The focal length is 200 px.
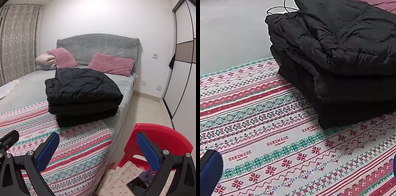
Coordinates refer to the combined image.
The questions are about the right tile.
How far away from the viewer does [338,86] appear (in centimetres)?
29.0

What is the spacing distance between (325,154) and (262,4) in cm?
111.5

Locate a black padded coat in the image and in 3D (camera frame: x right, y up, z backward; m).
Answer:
(355, 58), at (0.078, 0.053, -0.267)

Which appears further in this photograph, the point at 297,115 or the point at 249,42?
the point at 249,42

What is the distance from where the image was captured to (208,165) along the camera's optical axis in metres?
0.09

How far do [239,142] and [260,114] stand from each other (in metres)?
0.08

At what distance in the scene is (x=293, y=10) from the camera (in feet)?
3.47

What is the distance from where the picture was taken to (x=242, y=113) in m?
0.39

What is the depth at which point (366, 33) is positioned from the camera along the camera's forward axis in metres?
0.32

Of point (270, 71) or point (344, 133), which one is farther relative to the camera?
point (270, 71)

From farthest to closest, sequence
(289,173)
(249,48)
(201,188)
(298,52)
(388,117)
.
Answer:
1. (249,48)
2. (388,117)
3. (298,52)
4. (289,173)
5. (201,188)

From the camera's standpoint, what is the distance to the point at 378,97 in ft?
1.10

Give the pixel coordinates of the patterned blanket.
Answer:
(249, 185)

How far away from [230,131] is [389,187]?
285mm

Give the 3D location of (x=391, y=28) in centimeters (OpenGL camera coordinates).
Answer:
(18.4, 13.7, -35.8)

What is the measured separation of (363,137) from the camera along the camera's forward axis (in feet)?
1.18

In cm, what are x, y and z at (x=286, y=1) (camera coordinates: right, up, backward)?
(-8.2, 63.8, -124.6)

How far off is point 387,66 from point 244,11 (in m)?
0.94

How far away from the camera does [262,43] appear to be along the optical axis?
0.68 m
